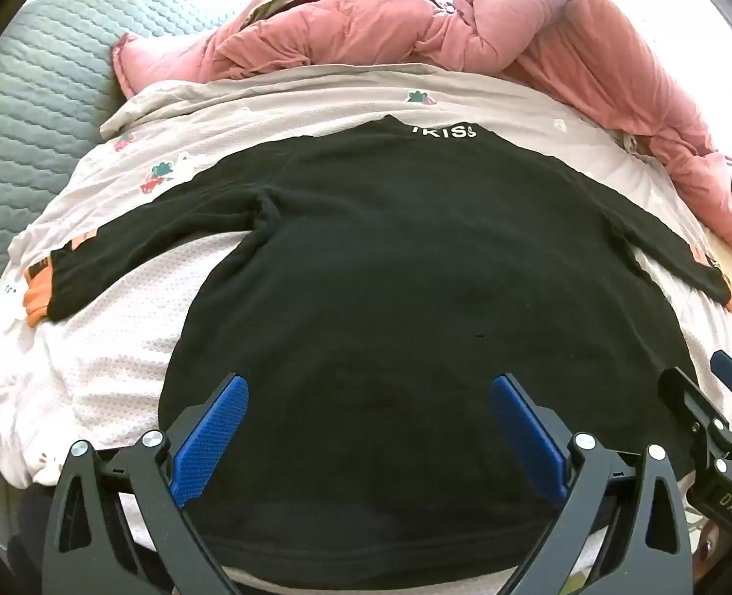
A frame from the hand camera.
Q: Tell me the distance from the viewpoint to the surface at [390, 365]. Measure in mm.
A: 167 millimetres.
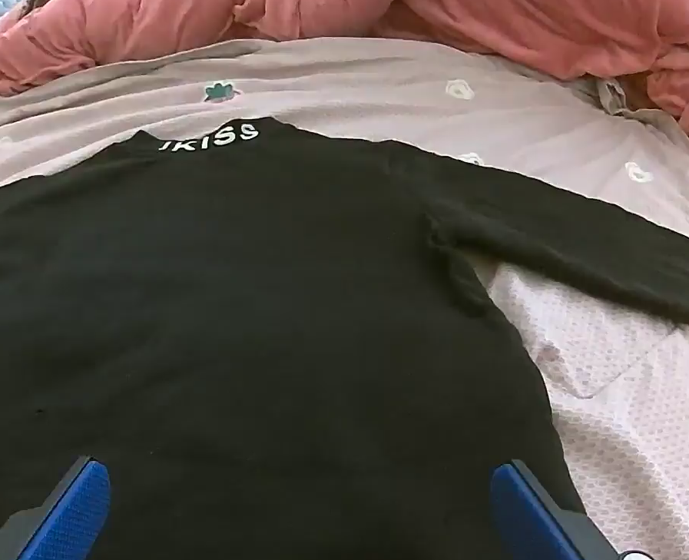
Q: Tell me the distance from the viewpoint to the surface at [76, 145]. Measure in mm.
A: 452 millimetres.
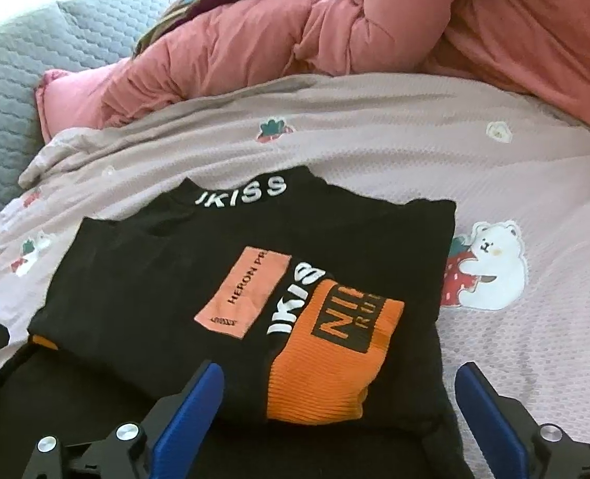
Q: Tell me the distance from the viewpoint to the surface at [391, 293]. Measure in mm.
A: 186 millimetres.
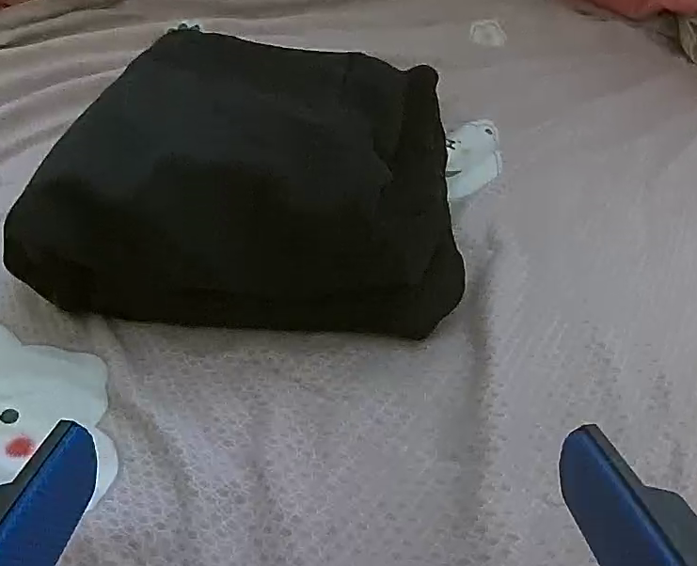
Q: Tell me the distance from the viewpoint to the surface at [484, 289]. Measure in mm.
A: 247 millimetres.
